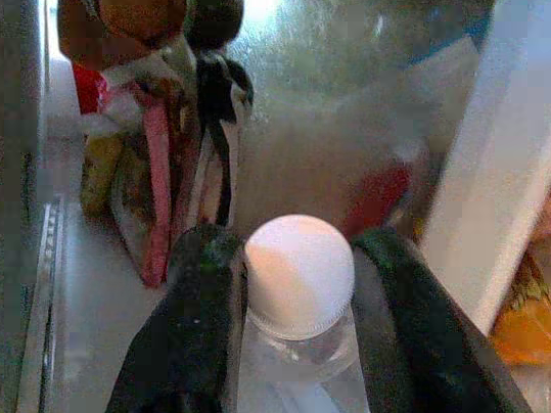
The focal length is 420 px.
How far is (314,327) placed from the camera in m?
0.090

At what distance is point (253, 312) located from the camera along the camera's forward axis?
3.63 inches

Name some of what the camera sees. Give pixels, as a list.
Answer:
- clear bottle (299, 311)

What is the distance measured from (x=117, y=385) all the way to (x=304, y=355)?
0.059 meters

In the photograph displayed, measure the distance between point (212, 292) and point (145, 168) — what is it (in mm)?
359

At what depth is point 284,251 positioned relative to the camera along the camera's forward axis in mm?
94

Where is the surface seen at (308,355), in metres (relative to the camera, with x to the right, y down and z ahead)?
(0.009, 0.039, 0.109)

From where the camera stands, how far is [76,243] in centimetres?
42.8

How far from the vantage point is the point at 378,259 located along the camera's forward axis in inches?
3.25

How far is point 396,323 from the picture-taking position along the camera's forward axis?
6.6 centimetres

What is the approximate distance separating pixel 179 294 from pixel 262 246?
0.029m

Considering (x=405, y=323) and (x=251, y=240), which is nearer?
(x=405, y=323)

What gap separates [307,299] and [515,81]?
0.099m

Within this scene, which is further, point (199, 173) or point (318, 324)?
point (199, 173)

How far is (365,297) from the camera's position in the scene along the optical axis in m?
0.087

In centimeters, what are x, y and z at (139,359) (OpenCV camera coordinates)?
(-2.0, 2.3, 6.1)

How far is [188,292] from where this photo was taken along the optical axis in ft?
0.228
